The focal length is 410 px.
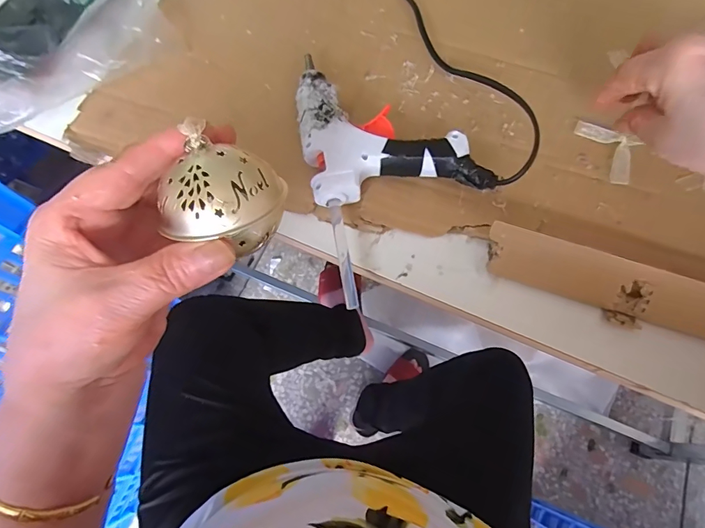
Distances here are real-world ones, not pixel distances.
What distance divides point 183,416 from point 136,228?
0.321 m

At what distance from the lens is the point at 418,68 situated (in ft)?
1.051

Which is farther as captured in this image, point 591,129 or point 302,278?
point 302,278

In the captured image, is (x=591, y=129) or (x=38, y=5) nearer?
(x=591, y=129)

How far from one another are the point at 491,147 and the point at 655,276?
5.39 inches

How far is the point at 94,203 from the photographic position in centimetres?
18.2

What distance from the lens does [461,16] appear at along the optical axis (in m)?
0.343

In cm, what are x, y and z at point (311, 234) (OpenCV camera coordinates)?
(-2.7, -2.0, 28.0)

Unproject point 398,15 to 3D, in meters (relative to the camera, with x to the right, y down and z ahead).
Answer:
(0.039, -0.209, 0.342)

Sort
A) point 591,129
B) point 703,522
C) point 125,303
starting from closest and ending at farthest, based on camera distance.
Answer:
1. point 125,303
2. point 591,129
3. point 703,522

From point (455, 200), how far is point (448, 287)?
0.198 ft

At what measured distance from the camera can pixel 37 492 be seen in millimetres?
203

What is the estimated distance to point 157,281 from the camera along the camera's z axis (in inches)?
6.87

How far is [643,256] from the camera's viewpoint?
0.799ft

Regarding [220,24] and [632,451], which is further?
[632,451]

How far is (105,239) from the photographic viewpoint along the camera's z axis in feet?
0.655

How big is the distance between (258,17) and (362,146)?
17.1 centimetres

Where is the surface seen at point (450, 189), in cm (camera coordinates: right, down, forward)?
(6.9, -5.2, 28.3)

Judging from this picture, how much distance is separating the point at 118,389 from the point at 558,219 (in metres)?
0.282

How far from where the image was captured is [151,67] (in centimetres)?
31.6

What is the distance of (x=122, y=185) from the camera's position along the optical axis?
7.26 inches

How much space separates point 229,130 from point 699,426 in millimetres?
1231

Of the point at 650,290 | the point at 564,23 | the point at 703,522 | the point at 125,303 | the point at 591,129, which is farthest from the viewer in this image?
the point at 703,522
